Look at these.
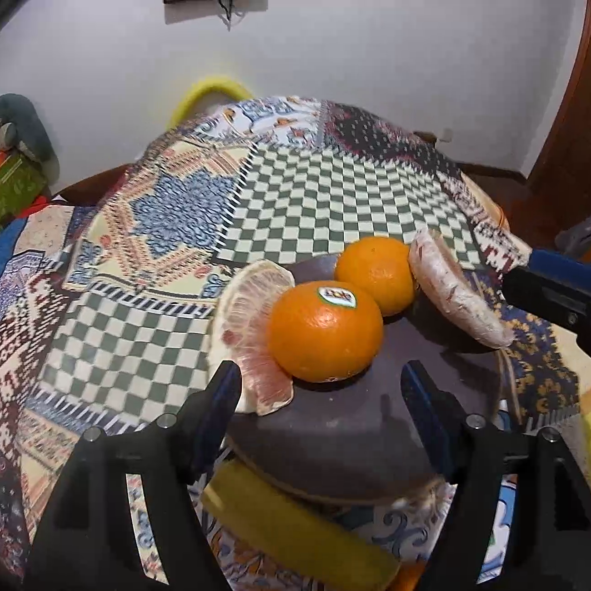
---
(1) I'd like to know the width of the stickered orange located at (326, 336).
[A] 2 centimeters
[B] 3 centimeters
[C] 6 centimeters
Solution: [C] 6 centimeters
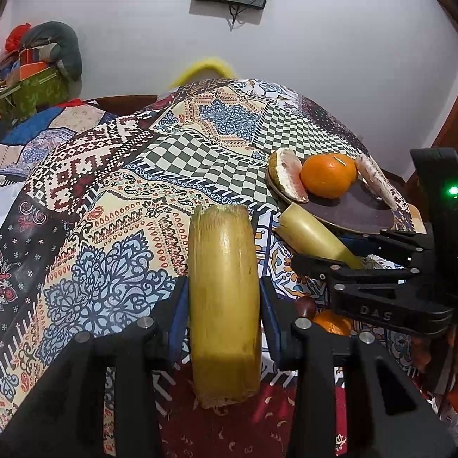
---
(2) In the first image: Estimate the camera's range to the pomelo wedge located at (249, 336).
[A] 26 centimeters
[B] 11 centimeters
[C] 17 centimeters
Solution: [C] 17 centimeters
